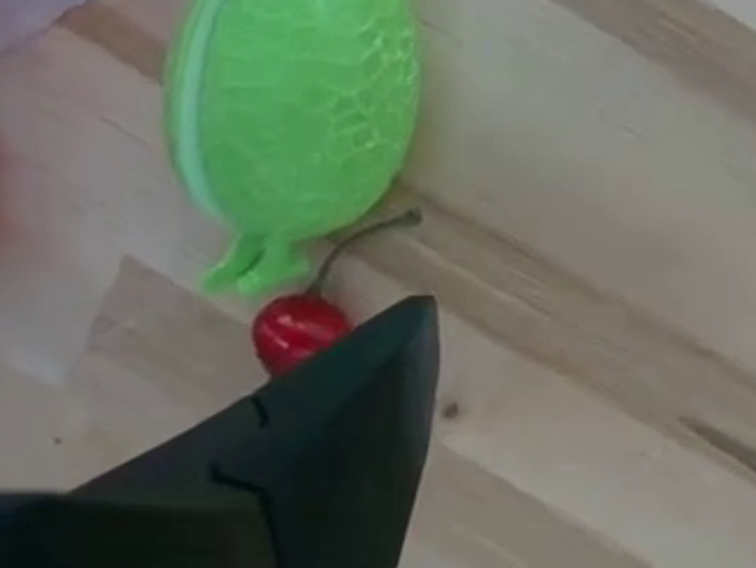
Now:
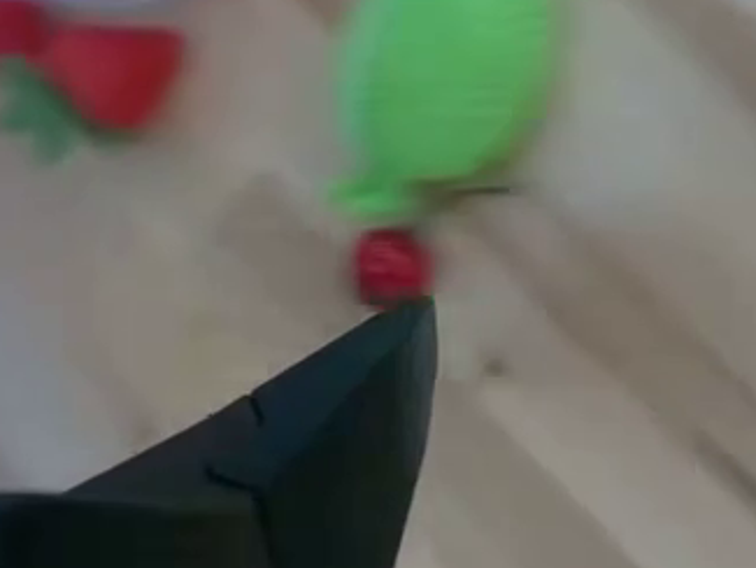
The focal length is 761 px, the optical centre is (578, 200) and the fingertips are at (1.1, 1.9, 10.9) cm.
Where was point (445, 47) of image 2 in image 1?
[294, 86]
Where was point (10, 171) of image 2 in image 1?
out of view
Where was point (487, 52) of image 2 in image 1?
[346, 79]
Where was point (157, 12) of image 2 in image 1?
out of view
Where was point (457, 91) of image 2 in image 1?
[322, 134]
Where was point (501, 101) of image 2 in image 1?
[383, 131]
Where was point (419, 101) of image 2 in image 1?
[287, 150]
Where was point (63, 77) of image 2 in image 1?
out of view
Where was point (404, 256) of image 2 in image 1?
[315, 323]
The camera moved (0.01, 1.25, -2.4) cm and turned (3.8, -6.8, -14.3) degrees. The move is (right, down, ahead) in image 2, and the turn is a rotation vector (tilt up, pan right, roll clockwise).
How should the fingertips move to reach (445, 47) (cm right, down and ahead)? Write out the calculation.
Match in image 1: (294, 86)
Lens distortion: small
Without the rotation = (294, 86) rotated by (-3.8, 6.8, 14.3) degrees = (423, 87)
Shift in y = 87 - 47 = 40 px
Pixels from centre = 87 - 200 = -113 px
Depth = (focal length * move down - pixels from centre * move ahead) / shift = (761 * 1.25 - (-113) * (-2.4)) / 40 = (951.25 - 271.2) / 40 = 680.05 / 40 = 17.0 cm
Right of the camera = (x - centre x) * depth / focal length = (445 - 578) * 17.0 / 761 = -3.0 cm
Down from the camera = (y - centre y) * depth / focal length = (47 - 200) * 17.0 / 761 = -3.4 cm
From the fingertips = (right, down, depth) - fingertips = (-3.0, -3.4, 17.0) - (1.1, 1.9, 10.9) = (-4.1, -5.3, 6.1) cm
Between the fingers? no
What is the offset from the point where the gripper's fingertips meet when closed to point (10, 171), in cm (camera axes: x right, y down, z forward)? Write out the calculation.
Match in image 1: out of view, so can't triangulate
Depth ~ 24.6 cm
Right of the camera ~ -18.6 cm
Down from the camera ~ -1.0 cm
From the fingertips = (right, down, depth) - fingertips = (-18.6, -1.0, 24.6) - (1.1, 1.9, 10.9) = (-19.7, -2.9, 13.7) cm
Between the fingers? no
